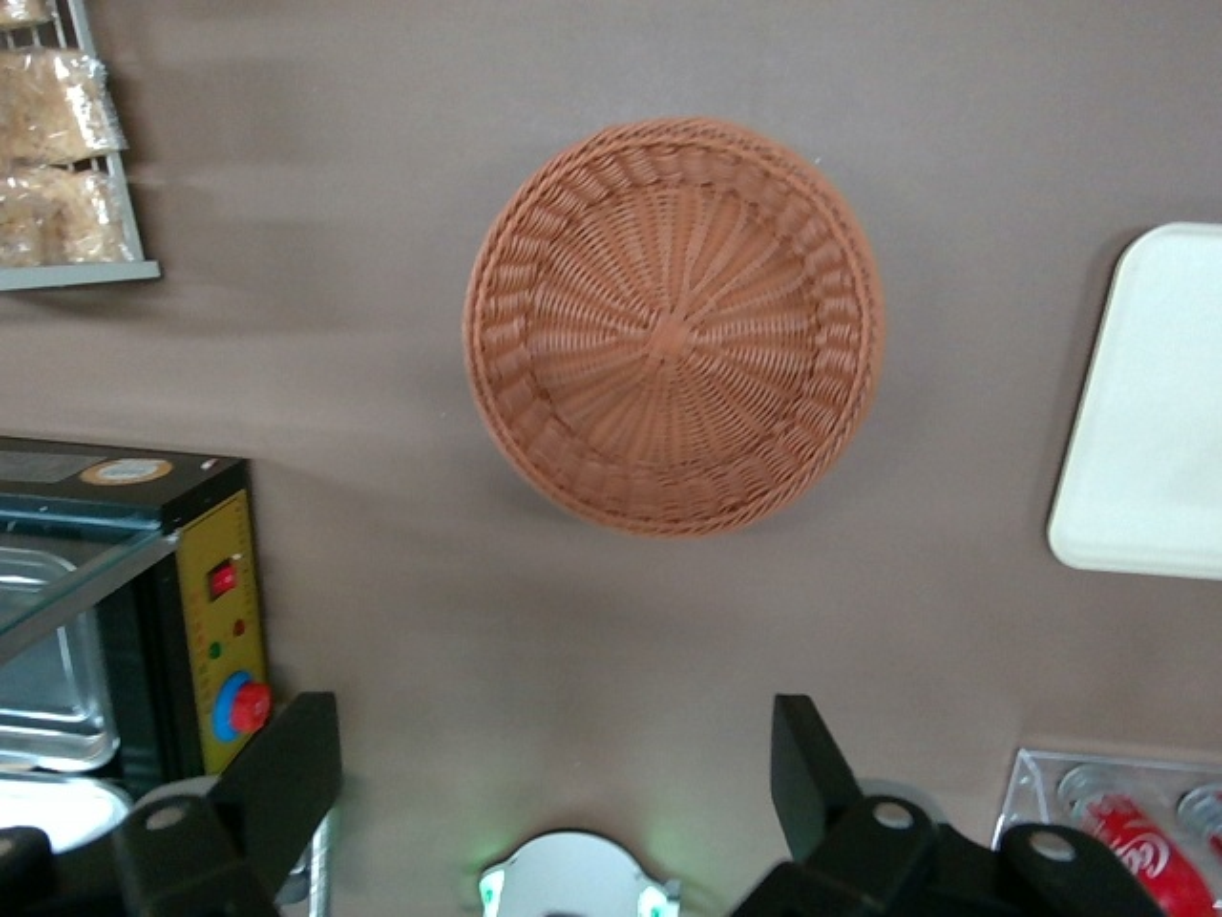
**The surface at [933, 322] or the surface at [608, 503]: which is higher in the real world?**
The surface at [608, 503]

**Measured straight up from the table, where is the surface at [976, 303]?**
0.0 centimetres

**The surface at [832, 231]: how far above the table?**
5.7 centimetres

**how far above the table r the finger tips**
44.0 centimetres

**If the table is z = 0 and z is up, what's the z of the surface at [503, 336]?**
3.3 centimetres

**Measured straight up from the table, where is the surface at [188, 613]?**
10.8 centimetres

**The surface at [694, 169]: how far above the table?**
3.2 centimetres

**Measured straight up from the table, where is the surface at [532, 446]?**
4.3 centimetres

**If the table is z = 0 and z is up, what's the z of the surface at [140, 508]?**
12.2 centimetres

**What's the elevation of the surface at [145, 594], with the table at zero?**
13.2 centimetres

